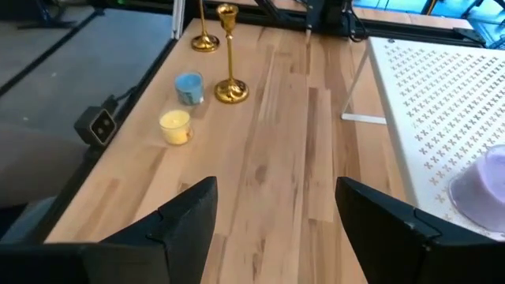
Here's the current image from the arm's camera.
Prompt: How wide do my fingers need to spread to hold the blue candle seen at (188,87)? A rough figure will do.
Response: Approximately 48 mm.

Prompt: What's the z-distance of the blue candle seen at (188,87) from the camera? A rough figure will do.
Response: Its depth is about 455 mm.

